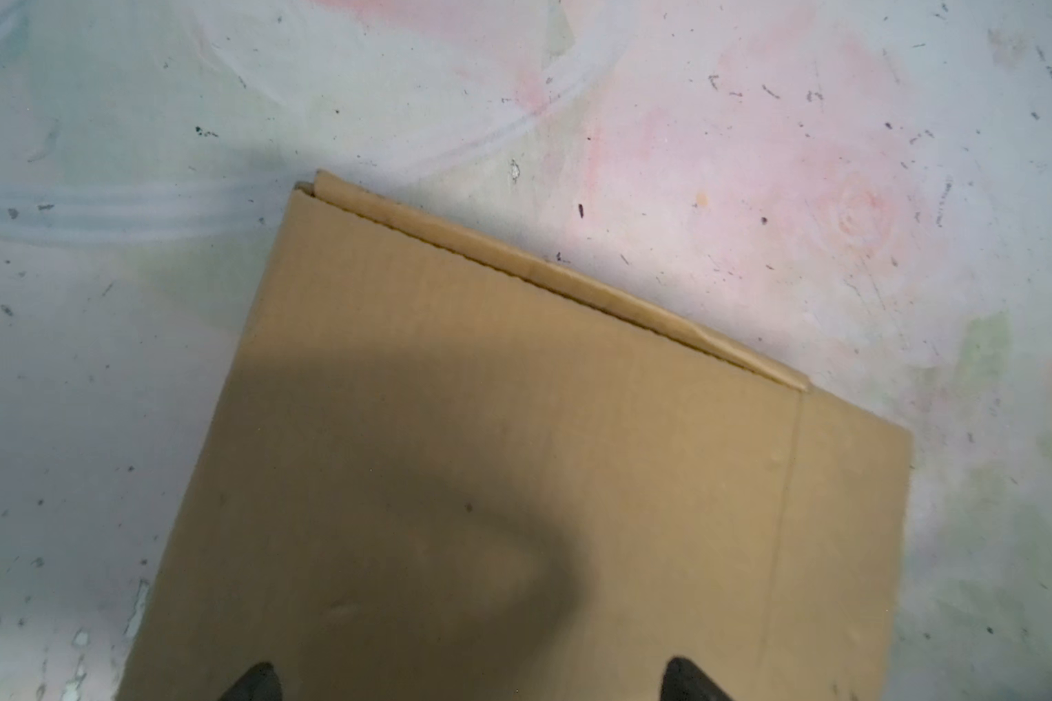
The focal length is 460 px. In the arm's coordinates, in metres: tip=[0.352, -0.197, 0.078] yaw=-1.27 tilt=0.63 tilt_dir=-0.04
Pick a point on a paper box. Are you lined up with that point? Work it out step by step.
Paper box: pixel (540, 463)
Spot straight below the gripper: (452, 663)
Error right in the image ≈ 0.023 m
Error up in the image ≈ 0.041 m
Image right, in the arm's axes = (cos(yaw), sin(yaw)) = (cos(-1.27), sin(-1.27)) = (0.296, -0.955)
Image up, in the arm's axes = (-sin(yaw), cos(yaw)) = (0.955, 0.296)
Move = error right * image right + error up * image up = 0.023 * (0.296, -0.955) + 0.041 * (0.955, 0.296) = (0.046, -0.010) m
New position = tip + move = (0.352, -0.197) + (0.046, -0.010) = (0.398, -0.207) m
Length of the move = sqrt(0.046^2 + (-0.010)^2) = 0.047 m
Lined up (within 0.02 m)? 0.047 >= 0.02, so no
